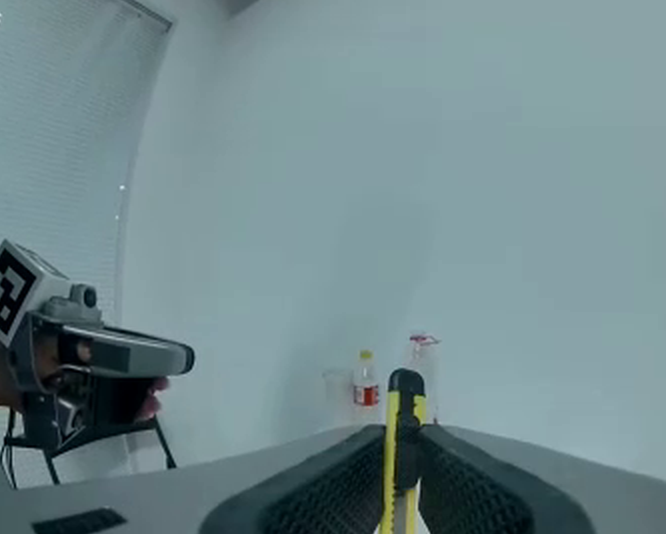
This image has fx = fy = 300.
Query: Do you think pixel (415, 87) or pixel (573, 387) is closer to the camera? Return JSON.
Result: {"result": "pixel (573, 387)"}
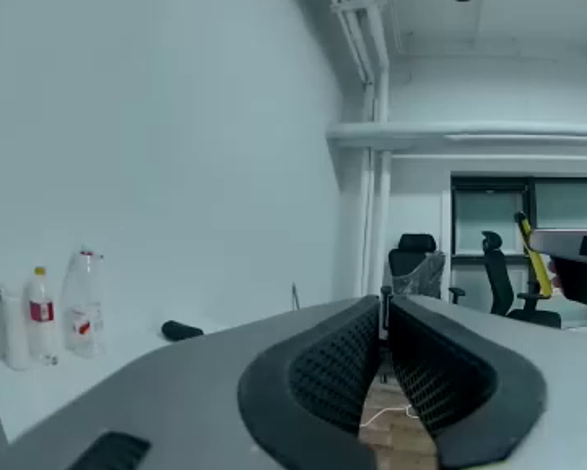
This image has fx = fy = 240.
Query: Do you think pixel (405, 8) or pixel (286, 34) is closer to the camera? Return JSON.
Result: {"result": "pixel (286, 34)"}
